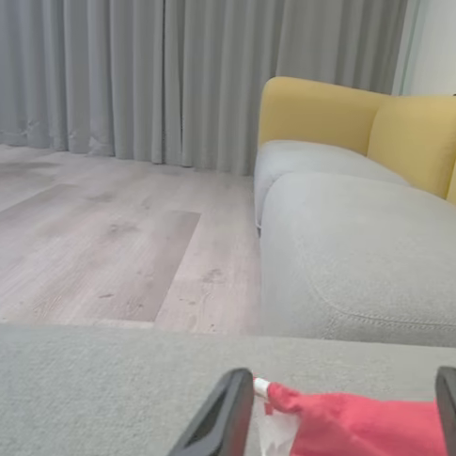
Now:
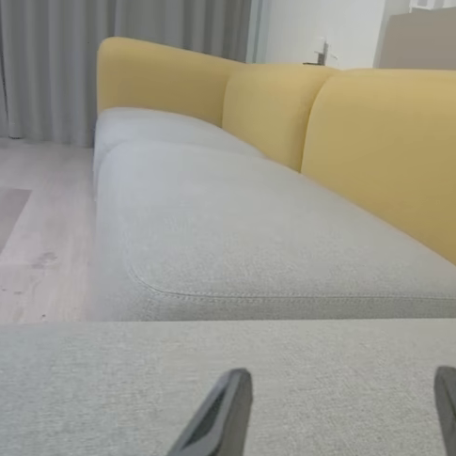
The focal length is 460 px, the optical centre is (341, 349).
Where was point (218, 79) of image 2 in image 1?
[367, 112]
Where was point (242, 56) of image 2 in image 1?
[388, 89]
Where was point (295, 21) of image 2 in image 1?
[446, 53]
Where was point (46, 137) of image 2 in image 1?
[211, 166]
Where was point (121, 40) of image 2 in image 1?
[284, 80]
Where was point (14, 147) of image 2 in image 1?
[185, 174]
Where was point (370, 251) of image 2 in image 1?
out of view
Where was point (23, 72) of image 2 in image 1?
[197, 110]
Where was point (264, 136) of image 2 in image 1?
[411, 165]
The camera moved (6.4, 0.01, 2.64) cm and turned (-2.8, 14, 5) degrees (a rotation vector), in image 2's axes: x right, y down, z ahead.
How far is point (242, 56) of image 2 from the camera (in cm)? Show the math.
In image 1: (388, 89)
Lens distortion: small
With the camera's turn undone = (388, 89) rotated by (2.8, -14, -5) degrees = (250, 57)
Parallax in x = 250 - 242 = 8 px, too small to triangulate
Depth by eye ≈ 313.7 cm
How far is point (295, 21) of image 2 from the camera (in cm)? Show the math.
In image 1: (446, 53)
Lens distortion: too large to triangulate
Depth by eye ≈ 231.3 cm
